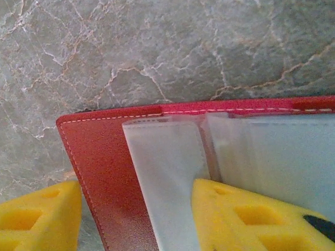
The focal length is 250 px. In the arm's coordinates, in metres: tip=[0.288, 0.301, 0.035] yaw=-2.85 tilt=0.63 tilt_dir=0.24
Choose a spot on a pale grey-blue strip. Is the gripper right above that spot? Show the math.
Pale grey-blue strip: at (165, 165)
Spot straight below the gripper: (149, 176)
Error right in the image ≈ 0.006 m
Error up in the image ≈ 0.007 m
Image right, in the arm's axes = (cos(yaw), sin(yaw)) = (cos(-2.85), sin(-2.85)) = (-0.958, -0.287)
Image up, in the arm's axes = (-sin(yaw), cos(yaw)) = (0.287, -0.958)
Move = error right · image right + error up · image up = 0.006 · (-0.958, -0.287) + 0.007 · (0.287, -0.958) = (-0.004, -0.008) m
Goal = tip + move = (0.288, 0.301) + (-0.004, -0.008) = (0.284, 0.293) m
Length of the move = √((-0.004)² + (-0.008)²) = 0.009 m
Lined up (within 0.02 m)? 0.009 < 0.02, so yes
